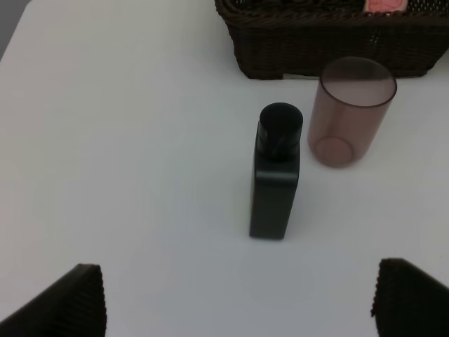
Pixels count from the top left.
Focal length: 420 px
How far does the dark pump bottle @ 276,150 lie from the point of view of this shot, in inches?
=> approximately 12.1 in
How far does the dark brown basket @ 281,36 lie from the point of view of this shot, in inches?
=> approximately 17.5 in
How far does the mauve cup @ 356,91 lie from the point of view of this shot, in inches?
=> approximately 15.8 in
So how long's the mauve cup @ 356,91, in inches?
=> approximately 4.2 in
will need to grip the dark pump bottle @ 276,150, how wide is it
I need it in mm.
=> approximately 34 mm
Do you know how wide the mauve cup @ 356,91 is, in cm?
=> approximately 6.2 cm
